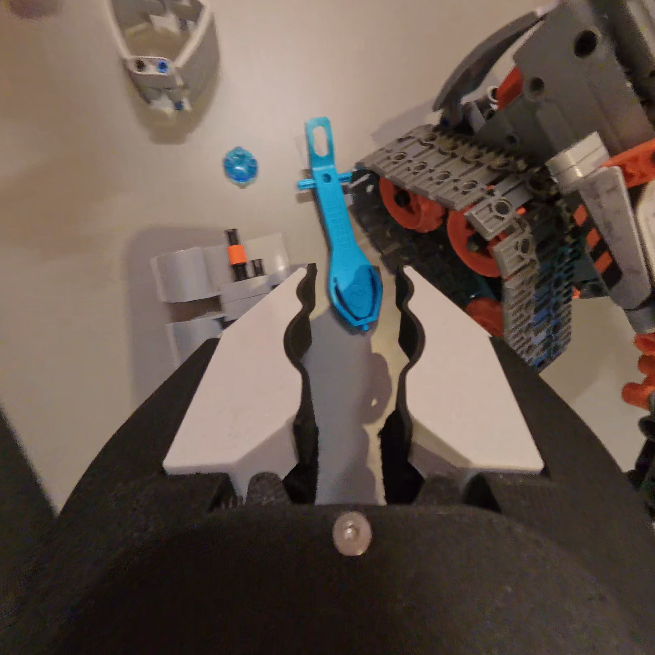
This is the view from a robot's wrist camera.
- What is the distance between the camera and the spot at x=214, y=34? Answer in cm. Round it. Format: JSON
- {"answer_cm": 15}
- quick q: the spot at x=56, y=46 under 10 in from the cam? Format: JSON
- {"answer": true}
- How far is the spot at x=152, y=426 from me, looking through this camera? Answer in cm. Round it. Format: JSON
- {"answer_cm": 7}
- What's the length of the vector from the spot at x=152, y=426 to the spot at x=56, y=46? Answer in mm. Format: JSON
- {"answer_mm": 183}
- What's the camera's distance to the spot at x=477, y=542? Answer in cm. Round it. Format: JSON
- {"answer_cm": 5}
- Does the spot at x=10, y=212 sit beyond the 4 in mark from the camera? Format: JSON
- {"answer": true}
